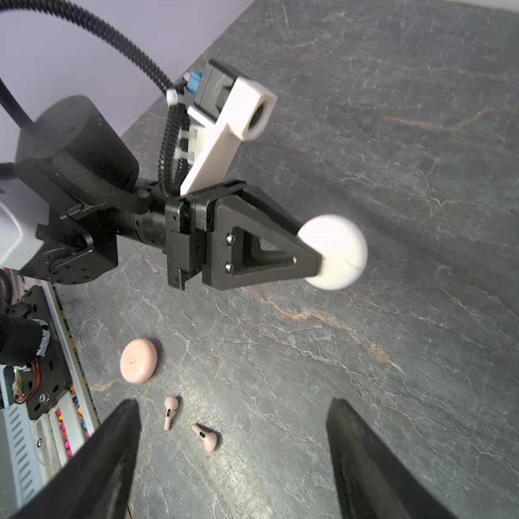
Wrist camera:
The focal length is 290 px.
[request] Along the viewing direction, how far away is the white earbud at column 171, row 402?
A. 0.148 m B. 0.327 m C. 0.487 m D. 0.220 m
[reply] B. 0.327 m
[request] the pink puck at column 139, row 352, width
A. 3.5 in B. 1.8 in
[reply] B. 1.8 in
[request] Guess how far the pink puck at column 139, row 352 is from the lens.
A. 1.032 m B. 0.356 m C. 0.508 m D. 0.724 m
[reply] B. 0.356 m
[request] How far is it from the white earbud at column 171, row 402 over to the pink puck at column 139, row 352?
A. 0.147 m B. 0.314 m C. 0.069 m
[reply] C. 0.069 m
